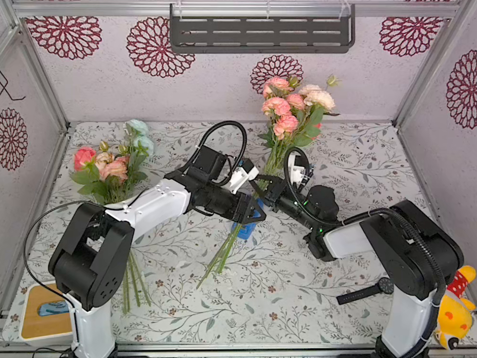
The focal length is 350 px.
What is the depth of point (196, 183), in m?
0.697
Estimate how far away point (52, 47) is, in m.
1.049
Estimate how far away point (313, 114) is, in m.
0.902
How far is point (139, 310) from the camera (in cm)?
84.5
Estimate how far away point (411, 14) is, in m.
0.975
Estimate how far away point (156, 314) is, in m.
0.840
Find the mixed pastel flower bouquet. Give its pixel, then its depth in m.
(108, 174), 1.009 m
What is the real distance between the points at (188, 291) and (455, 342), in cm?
59.9
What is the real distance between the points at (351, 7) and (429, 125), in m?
0.482
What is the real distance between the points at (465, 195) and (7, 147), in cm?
125.5
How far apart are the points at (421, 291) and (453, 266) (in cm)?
6.7
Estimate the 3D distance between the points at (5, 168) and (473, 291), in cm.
127.2
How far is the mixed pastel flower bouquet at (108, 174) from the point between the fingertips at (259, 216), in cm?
44.5
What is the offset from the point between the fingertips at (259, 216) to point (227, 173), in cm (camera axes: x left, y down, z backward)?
7.8, -10.9, 4.9
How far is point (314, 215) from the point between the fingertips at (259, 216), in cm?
15.6
